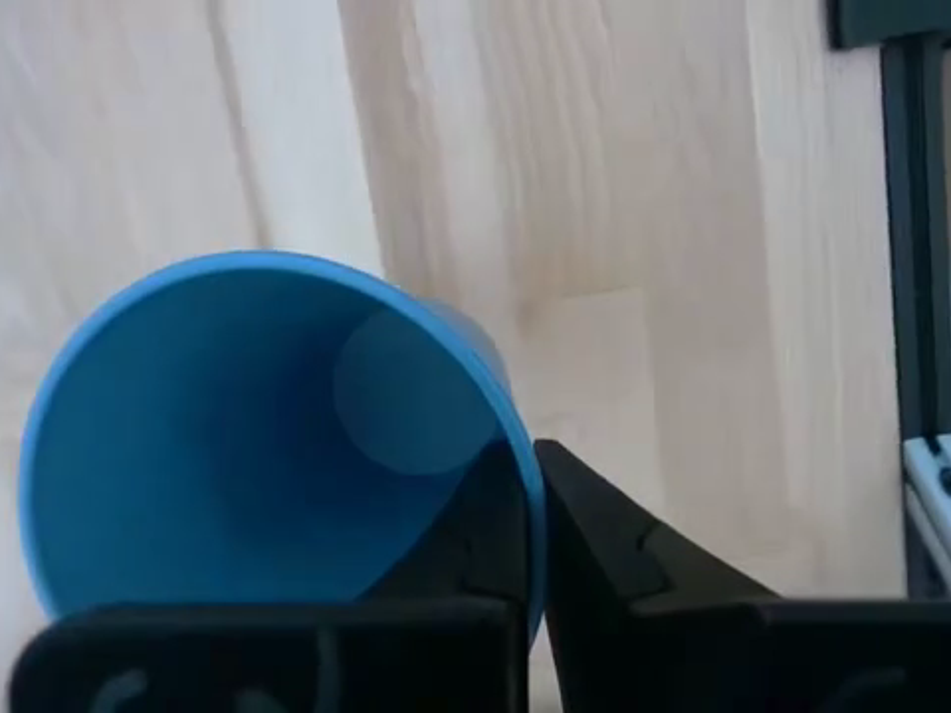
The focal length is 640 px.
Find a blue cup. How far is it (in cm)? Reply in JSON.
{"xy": [272, 408], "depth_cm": 15.5}
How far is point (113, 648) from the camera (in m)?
0.036
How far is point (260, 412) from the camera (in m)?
0.151
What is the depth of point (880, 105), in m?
0.221
